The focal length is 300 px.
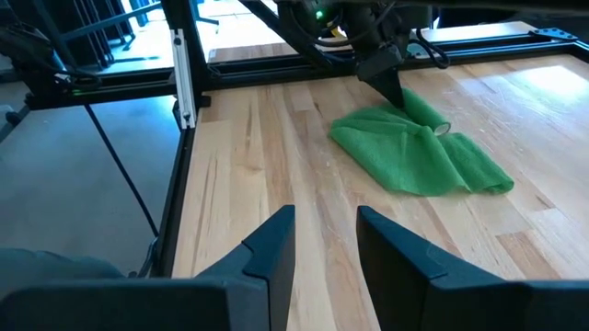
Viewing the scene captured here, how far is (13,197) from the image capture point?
133.4cm

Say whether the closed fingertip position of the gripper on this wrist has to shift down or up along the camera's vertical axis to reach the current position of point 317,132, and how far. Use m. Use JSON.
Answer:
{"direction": "up", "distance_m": 0.066}

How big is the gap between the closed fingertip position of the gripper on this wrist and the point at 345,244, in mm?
196

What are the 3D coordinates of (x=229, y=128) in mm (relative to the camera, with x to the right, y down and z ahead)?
(-104, -56, 440)

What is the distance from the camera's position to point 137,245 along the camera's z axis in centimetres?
112.8

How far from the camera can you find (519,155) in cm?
37.5

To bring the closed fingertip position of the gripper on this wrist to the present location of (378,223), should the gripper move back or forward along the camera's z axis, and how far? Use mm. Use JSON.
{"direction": "back", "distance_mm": 22}

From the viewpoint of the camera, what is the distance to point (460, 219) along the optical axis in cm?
30.9

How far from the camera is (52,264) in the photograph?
46.7 centimetres

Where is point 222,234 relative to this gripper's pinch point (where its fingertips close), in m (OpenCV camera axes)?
(-0.090, 0.052, 0.195)

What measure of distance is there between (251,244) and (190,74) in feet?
1.47

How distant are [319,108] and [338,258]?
0.849ft

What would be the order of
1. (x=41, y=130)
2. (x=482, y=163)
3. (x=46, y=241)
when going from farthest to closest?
1. (x=41, y=130)
2. (x=46, y=241)
3. (x=482, y=163)

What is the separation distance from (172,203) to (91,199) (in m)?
1.25

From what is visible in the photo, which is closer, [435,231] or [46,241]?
[435,231]

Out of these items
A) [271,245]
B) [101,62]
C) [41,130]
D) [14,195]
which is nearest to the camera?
[271,245]

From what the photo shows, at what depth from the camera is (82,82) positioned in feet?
1.68

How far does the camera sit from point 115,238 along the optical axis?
45.52 inches

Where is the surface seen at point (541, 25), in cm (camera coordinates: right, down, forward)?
(54.2, -31.7, 66.0)

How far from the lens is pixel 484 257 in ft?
0.91

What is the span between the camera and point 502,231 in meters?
0.30

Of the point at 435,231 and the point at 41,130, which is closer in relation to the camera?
the point at 435,231

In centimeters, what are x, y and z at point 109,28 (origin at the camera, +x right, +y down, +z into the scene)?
(-164.6, -118.4, 252.8)

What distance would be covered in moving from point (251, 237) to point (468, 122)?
1.457 feet

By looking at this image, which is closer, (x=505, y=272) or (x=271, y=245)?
(x=271, y=245)

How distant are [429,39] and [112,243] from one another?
4.145 ft

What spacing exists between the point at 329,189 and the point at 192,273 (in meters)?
0.17
